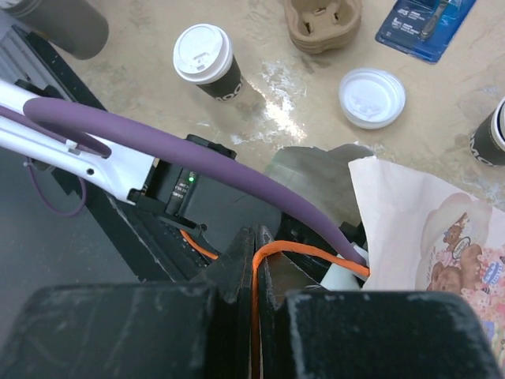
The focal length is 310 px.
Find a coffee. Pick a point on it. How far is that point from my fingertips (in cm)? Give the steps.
Where the fingertips would meet: pixel (255, 231), depth ≈ 14.9 cm
Coffee: pixel (206, 63), depth ≈ 42.6 cm
Ahead = object depth - fingertip depth = 42.6 - 14.9 = 27.7 cm
Right of the fingertips ≈ -7.1 cm
Down from the fingertips ≈ -19.8 cm
Total distance = √(ahead² + right² + down²) = √(27.7² + (-7.1)² + (-19.8)²) = 34.8 cm
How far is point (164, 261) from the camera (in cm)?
53.4
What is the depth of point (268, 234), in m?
0.13
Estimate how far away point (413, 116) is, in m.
0.47
